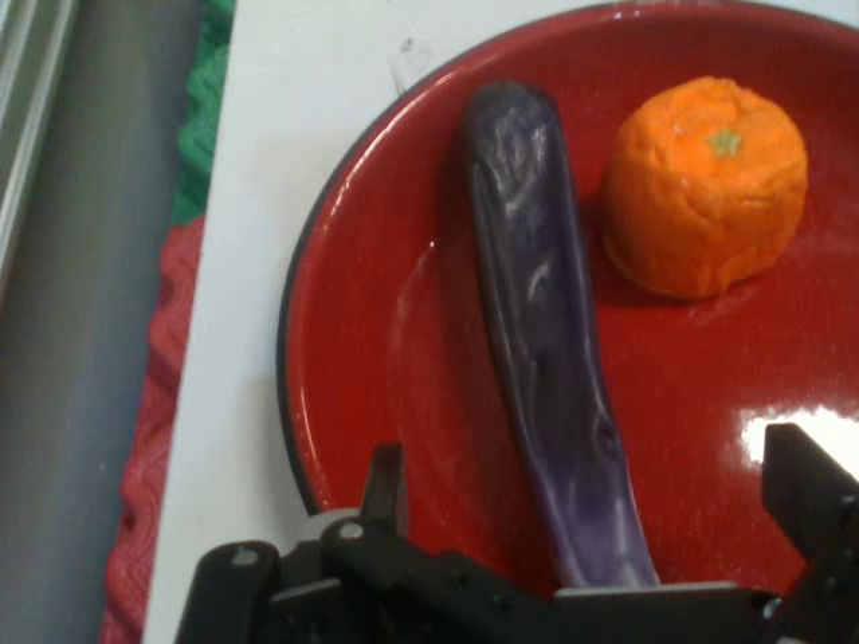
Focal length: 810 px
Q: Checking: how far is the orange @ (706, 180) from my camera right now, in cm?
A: 23.1 cm
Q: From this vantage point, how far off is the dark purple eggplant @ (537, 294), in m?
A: 0.240 m
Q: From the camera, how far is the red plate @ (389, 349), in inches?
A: 10.6 in
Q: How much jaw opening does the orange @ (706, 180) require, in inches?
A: 2.3 in
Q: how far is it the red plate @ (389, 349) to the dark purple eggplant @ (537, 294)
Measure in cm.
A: 5.7 cm
